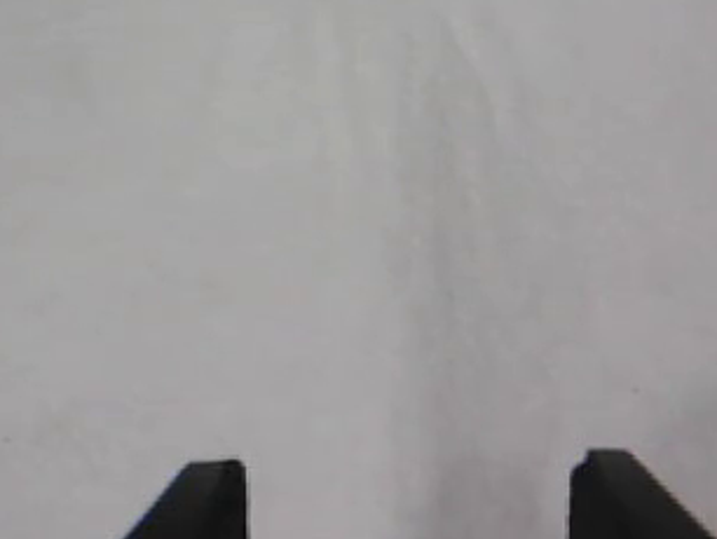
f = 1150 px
How much is the distance from the surface at 486,340 to the surface at 715,99? Looks like 77 millimetres.
The surface at 715,99 is less than 600 millimetres from camera, true? Return a boolean. true
Estimate the distance between the camera and the surface at 495,207. I'd say 234 millimetres.
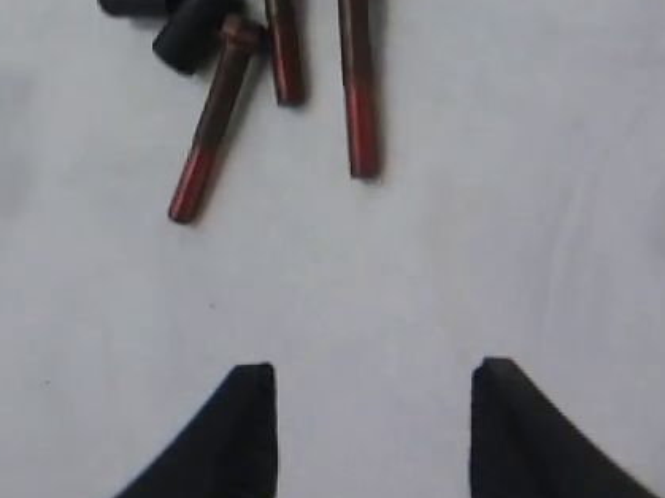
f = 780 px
How much is the distance from the surface at 561,138 to the surface at 96,313? Looks like 180 millimetres.
The surface at 561,138 is less than 91 millimetres from camera, true? Return a boolean. false
Estimate the distance between the camera and the surface at 278,37. I'd say 250 millimetres.
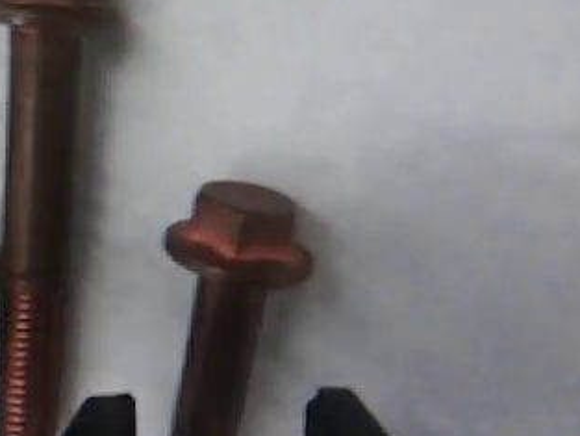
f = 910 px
How much is the distance from the surface at 6,253 to the surface at 536,329? Looks like 76 millimetres.
The surface at 6,253 is less than 160 millimetres from camera, true? Return a boolean. true
Estimate the distance between the camera and the surface at 536,329. I'd say 133 millimetres.
